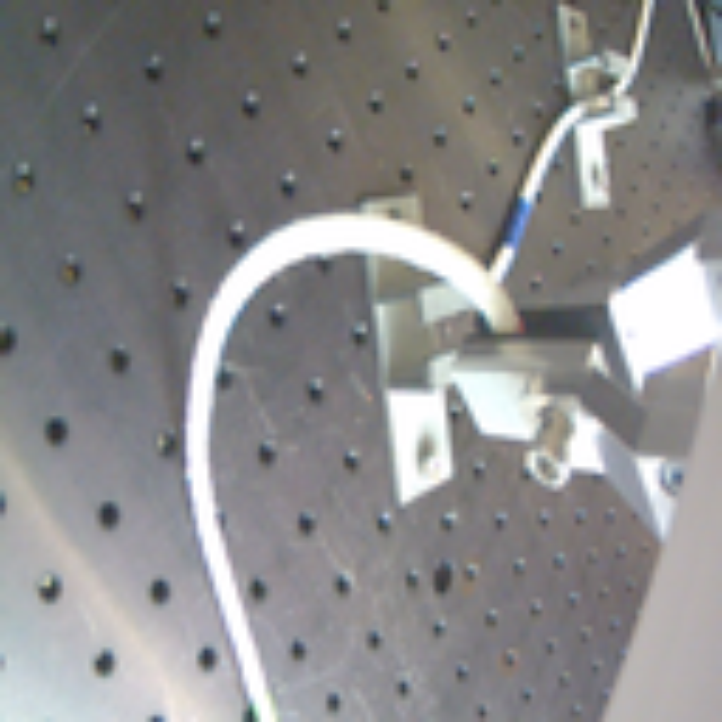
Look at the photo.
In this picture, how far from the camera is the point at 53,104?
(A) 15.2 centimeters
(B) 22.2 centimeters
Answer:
(A) 15.2 centimeters
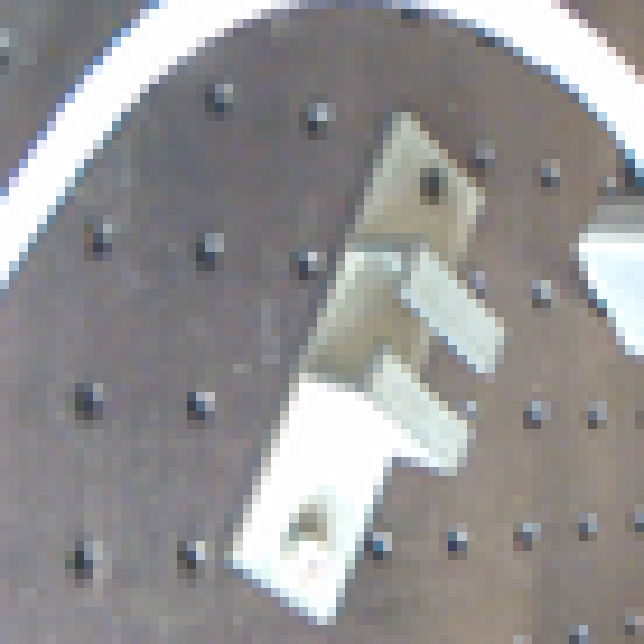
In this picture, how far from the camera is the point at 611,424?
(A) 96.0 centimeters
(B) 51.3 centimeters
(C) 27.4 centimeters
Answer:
(C) 27.4 centimeters
